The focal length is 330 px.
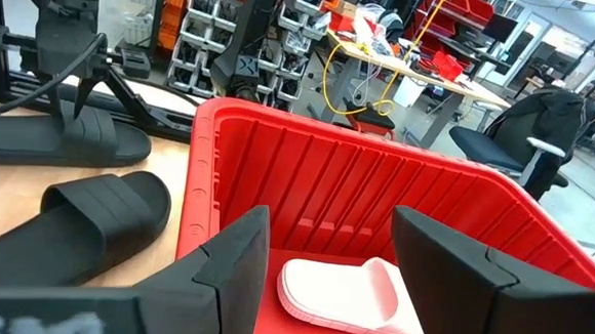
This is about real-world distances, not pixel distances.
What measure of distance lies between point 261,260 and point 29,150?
0.473 meters

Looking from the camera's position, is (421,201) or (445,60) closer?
(421,201)

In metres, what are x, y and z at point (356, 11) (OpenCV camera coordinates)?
(0.412, -1.087, 2.285)

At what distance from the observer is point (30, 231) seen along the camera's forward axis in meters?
0.340

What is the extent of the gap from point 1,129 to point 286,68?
1770 mm

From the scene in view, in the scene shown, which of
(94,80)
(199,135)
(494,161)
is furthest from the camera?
(494,161)

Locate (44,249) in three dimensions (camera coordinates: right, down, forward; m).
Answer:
(-0.255, 0.083, 0.332)

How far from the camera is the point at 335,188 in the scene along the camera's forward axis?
1.368ft

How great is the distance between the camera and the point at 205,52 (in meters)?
1.945

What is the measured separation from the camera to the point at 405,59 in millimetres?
2247

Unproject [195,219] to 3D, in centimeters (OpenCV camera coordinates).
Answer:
(-6.2, 3.2, 20.1)

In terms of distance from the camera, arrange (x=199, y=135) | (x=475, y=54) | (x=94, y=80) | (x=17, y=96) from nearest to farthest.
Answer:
(x=199, y=135) < (x=94, y=80) < (x=17, y=96) < (x=475, y=54)

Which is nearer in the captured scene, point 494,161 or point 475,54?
point 494,161

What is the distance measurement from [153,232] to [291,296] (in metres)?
0.183

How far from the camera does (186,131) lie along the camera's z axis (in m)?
0.583

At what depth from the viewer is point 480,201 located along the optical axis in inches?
18.52

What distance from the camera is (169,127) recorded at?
56.7 cm

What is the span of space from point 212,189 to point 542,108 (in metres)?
2.725

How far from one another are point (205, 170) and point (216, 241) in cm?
16.9

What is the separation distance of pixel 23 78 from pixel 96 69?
0.713ft

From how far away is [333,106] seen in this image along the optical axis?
8.112 feet

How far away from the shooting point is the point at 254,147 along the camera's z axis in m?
0.360

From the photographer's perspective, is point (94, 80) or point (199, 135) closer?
point (199, 135)
